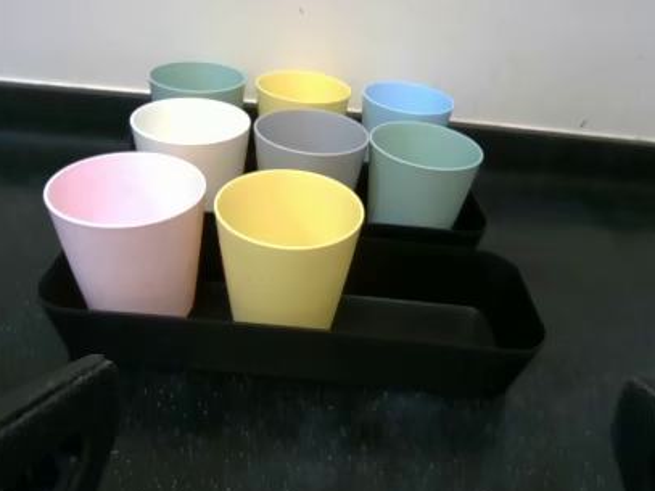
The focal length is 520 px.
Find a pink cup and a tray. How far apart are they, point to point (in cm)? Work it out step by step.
Pink cup: pixel (126, 229), depth ≈ 22.9 cm
Tray: pixel (510, 334), depth ≈ 30.4 cm
Offset in the image plane ≈ 20.3 cm
Depth offset = 30.4 − 22.9 = 7.5 cm
Straight-line distance = √(offset in the image plane² + depth offset²) = √(20.3² + 7.5²) = 21.6 cm
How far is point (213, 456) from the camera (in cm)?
23.5
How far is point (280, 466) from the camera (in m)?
0.235
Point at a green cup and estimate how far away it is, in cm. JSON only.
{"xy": [424, 173], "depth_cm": 31.6}
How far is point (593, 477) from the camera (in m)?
0.249
